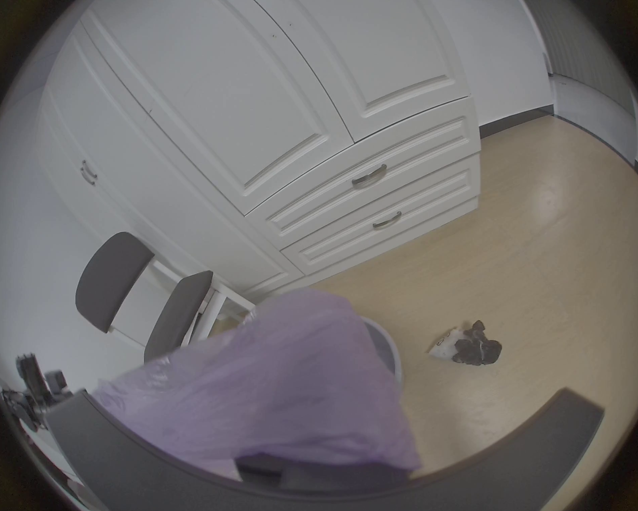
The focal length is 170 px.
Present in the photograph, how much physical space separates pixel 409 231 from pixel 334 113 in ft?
1.613

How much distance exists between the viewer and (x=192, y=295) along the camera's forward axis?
40.3 cm

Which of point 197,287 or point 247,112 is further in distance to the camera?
point 197,287

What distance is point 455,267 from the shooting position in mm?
500

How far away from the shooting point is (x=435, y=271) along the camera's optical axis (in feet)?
1.766

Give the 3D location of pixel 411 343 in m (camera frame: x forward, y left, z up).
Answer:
(0.448, -0.274, -0.260)

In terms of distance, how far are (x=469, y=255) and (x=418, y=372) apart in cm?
42.2

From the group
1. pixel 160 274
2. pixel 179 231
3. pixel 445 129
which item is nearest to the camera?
pixel 445 129

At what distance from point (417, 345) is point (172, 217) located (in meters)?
0.908

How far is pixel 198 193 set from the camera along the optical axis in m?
0.464

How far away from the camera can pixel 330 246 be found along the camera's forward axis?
657 mm

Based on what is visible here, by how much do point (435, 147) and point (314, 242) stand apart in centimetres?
49.8

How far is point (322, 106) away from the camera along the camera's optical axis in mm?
342

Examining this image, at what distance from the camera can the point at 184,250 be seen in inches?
24.33

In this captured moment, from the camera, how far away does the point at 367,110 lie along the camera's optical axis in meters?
0.348

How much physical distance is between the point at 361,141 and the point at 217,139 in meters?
0.380

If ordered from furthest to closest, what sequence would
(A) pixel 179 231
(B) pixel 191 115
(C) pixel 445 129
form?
(A) pixel 179 231 > (C) pixel 445 129 > (B) pixel 191 115

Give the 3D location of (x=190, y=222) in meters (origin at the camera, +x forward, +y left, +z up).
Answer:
(0.531, 0.458, 0.119)

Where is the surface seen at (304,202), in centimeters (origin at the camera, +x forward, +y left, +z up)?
(51.8, 4.3, 16.1)

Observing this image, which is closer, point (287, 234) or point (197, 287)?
point (197, 287)

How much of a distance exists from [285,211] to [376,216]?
0.303m

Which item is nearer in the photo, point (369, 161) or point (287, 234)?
point (369, 161)

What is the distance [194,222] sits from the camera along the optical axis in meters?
0.534
